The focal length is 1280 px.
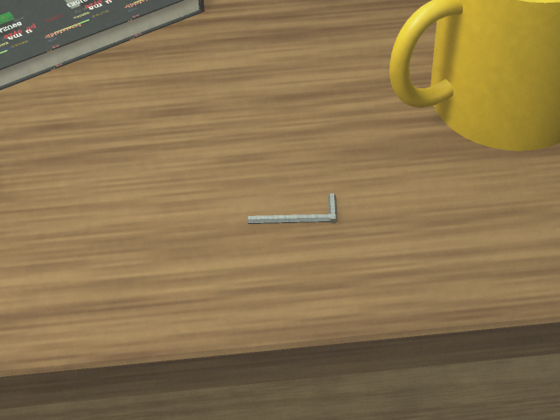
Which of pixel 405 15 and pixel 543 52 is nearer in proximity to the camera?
pixel 543 52

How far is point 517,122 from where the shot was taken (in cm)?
66.2

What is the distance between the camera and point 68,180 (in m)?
0.669

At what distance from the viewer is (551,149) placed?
2.225 feet

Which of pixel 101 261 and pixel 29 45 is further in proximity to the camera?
pixel 29 45

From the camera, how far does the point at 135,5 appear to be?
0.740 meters

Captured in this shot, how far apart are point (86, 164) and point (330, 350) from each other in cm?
17.1

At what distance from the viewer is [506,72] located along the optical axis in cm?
63.9

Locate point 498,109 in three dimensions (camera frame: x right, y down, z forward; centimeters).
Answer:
(11.2, -5.1, 65.9)

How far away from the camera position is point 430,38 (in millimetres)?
739

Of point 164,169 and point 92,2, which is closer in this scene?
point 164,169

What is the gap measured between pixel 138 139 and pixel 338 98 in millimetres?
112

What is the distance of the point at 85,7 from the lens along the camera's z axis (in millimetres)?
740

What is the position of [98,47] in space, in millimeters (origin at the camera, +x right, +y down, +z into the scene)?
(-104, -93, 736)

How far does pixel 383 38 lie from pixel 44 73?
19.5 cm

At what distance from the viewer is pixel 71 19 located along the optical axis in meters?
0.732

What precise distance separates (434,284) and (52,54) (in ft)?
0.848
